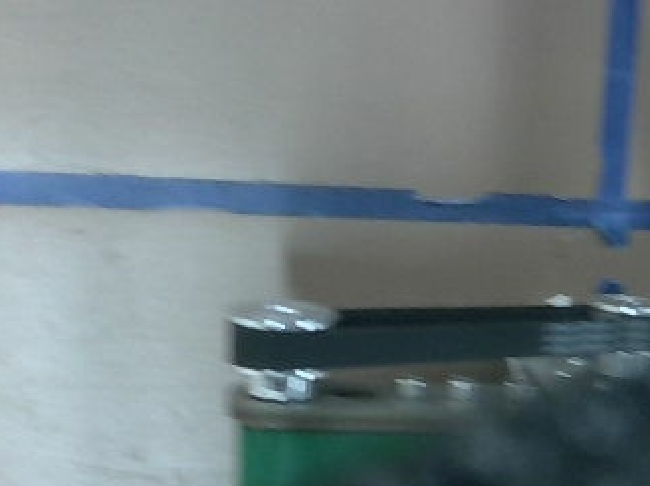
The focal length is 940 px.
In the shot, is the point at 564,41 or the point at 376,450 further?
the point at 564,41

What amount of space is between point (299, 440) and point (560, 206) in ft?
0.40

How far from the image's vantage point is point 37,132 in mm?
291

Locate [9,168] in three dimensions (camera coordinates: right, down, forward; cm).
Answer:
(-9.6, -2.2, 29.2)

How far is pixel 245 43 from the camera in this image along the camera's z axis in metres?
0.29

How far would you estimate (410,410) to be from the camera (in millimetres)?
234

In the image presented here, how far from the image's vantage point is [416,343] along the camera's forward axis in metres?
0.24

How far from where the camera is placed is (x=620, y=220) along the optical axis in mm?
297

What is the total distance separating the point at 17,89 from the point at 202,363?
101mm

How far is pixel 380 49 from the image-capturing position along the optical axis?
11.38 inches

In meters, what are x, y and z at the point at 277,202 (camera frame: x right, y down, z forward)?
(-0.015, -0.012, 0.295)

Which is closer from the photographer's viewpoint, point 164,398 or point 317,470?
point 317,470

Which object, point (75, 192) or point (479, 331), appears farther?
point (75, 192)

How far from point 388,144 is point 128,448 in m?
0.13

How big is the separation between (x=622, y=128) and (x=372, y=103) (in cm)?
7.9

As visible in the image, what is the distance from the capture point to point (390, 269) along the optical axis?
0.30m

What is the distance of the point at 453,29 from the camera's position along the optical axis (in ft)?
0.95

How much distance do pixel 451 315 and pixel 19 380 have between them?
0.14m

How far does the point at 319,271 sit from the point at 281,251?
0.54 inches

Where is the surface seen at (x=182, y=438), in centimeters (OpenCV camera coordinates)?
(-4.7, 6.4, 30.5)

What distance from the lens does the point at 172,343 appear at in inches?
11.83
